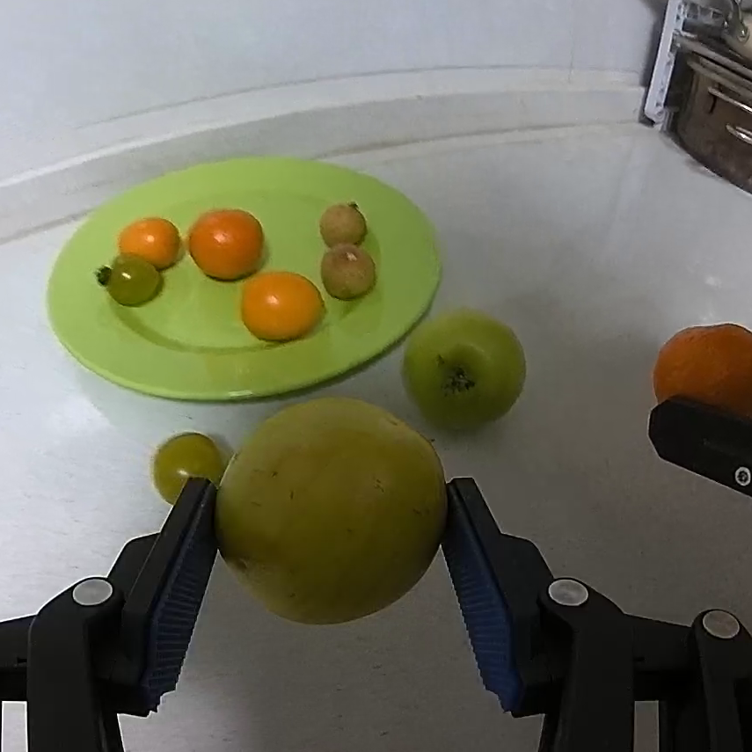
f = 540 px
Q1. Someone says the large yellow-green fruit near (332,502) is farther from the camera than the small orange fruit near (225,240). Are they right?
[a] yes
[b] no
A1. b

Q2. Suppose you skip the large yellow-green fruit near (332,502) except when it is farther from the camera than the small orange fruit near (225,240). Do you skip the large yellow-green fruit near (332,502)?
[a] yes
[b] no
A2. a

Q3. Splitting the photo down the middle, which half would be safe to throw away if the small orange fruit near (225,240) is needed, right or left?
[a] left
[b] right
A3. b

